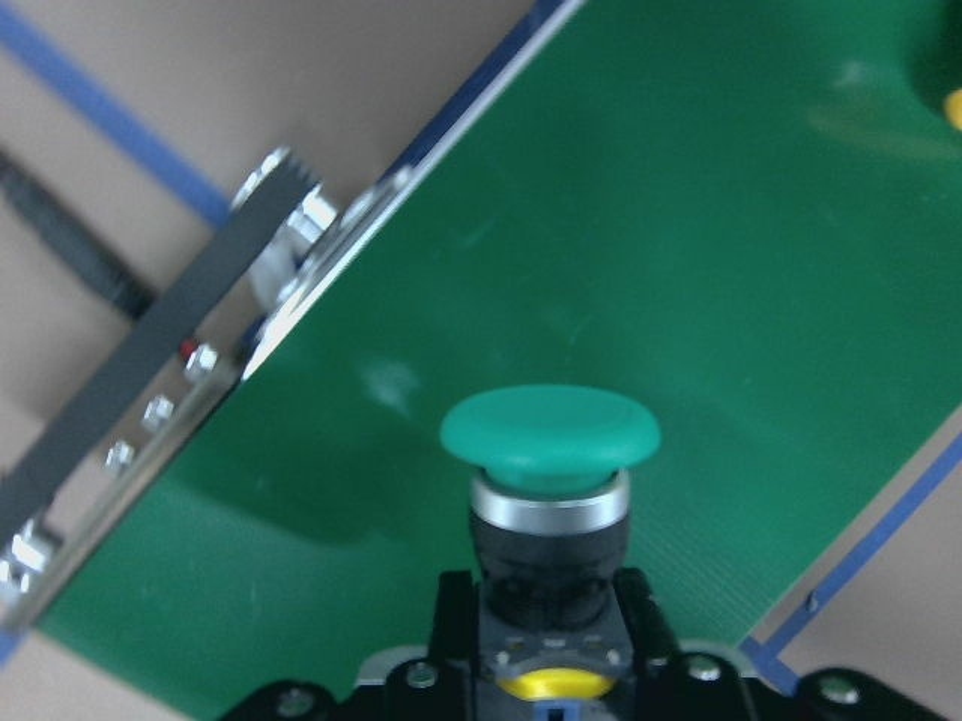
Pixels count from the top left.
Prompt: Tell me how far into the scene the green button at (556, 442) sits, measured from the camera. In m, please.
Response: Somewhere near 0.121m.

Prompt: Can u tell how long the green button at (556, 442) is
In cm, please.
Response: It measures roughly 4.0cm.

